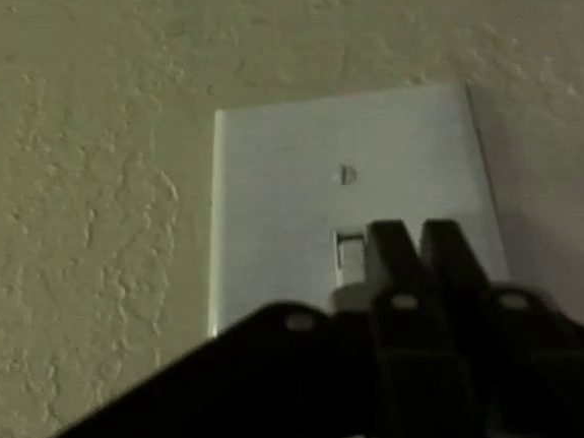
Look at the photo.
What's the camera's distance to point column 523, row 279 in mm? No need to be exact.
202 millimetres.

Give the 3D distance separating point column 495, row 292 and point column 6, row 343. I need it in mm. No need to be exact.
146 millimetres.

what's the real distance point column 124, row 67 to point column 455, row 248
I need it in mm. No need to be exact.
161 millimetres.

